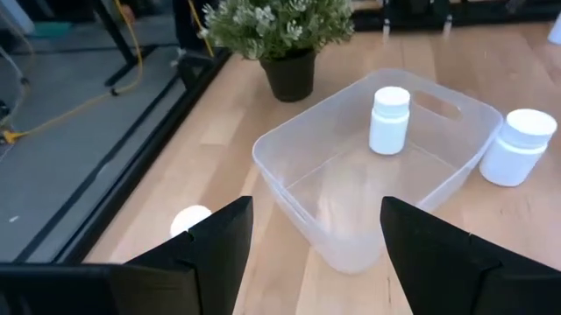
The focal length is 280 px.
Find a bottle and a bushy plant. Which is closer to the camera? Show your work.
Bottle: at (519, 145), depth ~ 25.1 cm
Bushy plant: at (267, 29), depth ~ 31.3 cm
Comparison: 25.1 < 31.3
Closer: bottle
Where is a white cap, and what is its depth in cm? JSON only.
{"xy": [529, 128], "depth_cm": 24.5}
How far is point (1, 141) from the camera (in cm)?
204.4
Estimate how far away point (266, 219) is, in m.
0.302
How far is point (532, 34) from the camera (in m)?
0.466
